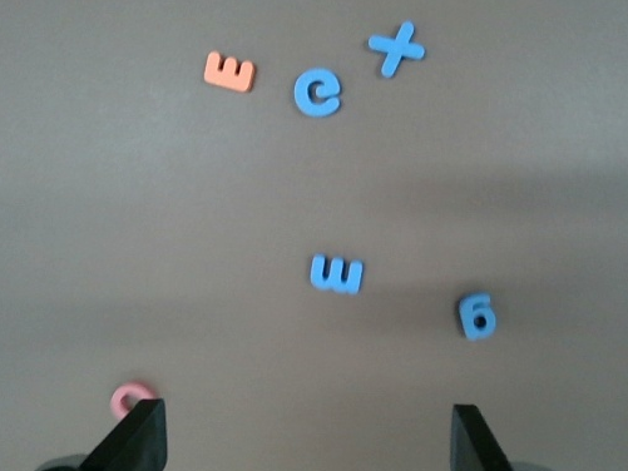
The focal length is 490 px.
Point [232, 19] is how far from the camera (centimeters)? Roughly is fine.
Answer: 34 cm.
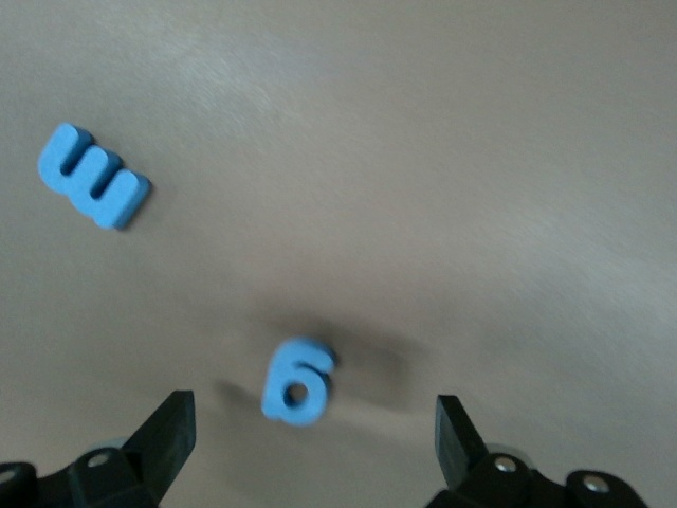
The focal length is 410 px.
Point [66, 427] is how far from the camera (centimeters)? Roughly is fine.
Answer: 17 cm.
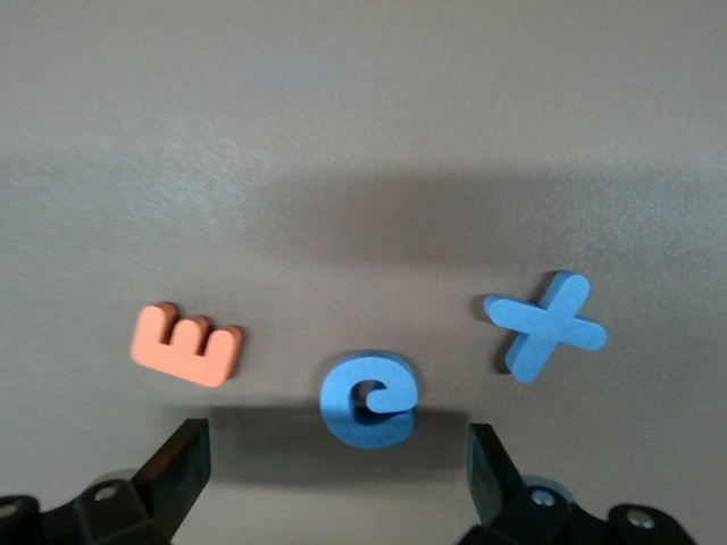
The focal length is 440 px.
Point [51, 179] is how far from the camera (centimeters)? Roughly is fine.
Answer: 14 cm.
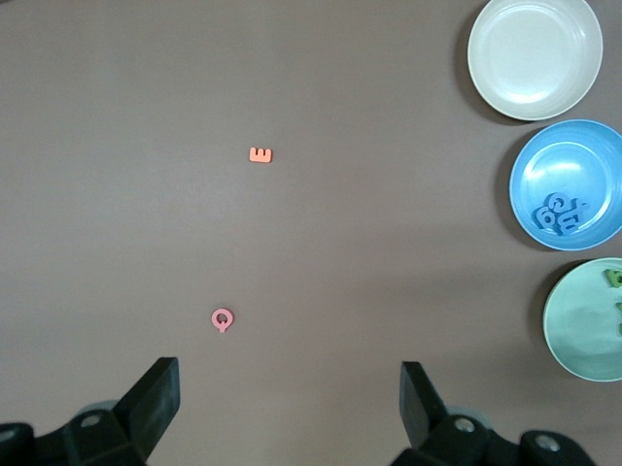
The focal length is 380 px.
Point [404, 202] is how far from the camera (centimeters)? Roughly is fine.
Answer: 59 cm.
